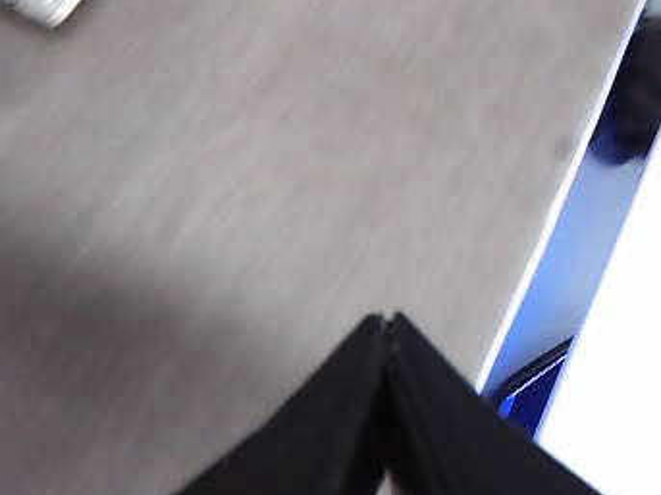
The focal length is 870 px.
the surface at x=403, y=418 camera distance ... 10.5 centimetres
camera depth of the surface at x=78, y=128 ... 40.1 centimetres
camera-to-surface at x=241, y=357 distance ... 36.2 centimetres
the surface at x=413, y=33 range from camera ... 41.1 centimetres
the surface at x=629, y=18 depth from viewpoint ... 41.0 centimetres
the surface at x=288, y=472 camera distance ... 8.8 centimetres
